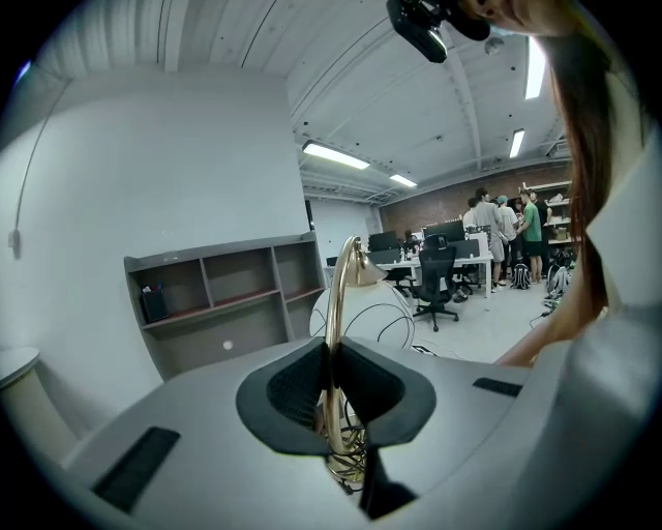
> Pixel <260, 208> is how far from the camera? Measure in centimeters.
roughly 75 centimeters
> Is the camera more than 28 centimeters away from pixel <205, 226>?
yes
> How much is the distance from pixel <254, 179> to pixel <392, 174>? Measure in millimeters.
roughly 3064 millimeters
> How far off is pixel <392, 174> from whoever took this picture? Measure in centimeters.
roughly 286 centimeters
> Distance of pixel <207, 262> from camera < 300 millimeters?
no
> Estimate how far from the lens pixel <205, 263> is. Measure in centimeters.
roughly 57 centimeters
